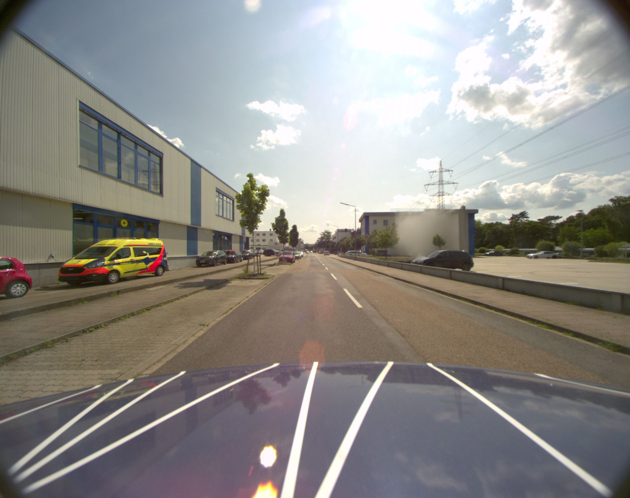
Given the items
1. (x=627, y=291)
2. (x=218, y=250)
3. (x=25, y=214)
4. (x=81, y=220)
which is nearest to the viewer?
(x=627, y=291)

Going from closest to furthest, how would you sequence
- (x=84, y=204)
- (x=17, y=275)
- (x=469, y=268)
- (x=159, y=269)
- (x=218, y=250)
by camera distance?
(x=17, y=275)
(x=84, y=204)
(x=159, y=269)
(x=469, y=268)
(x=218, y=250)

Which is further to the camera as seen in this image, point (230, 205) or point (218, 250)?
point (230, 205)

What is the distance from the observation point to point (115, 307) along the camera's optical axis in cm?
619

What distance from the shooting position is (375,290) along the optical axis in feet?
29.8

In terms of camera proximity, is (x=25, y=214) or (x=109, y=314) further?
(x=25, y=214)

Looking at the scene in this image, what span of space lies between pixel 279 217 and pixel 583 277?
2467 centimetres

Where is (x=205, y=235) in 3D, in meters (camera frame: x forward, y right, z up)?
(24.92, -12.49, 1.77)

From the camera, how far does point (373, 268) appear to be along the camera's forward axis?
19573 millimetres

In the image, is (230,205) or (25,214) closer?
(25,214)

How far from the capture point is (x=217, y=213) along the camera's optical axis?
28.3 m

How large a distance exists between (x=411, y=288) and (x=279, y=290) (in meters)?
5.89

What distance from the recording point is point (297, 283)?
11.5 m

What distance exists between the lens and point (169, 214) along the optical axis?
1827 cm

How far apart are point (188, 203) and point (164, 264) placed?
8.76m

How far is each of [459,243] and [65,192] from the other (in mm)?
74421

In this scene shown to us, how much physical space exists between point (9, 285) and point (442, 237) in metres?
73.7

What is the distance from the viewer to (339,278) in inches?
516

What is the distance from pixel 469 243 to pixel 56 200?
7476 cm

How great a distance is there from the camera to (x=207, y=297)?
8.05 metres

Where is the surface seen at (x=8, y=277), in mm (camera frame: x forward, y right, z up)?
(7517, -10442, -884)

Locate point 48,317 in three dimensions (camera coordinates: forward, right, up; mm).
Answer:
(5221, -6333, -1551)

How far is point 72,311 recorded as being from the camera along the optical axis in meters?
5.73
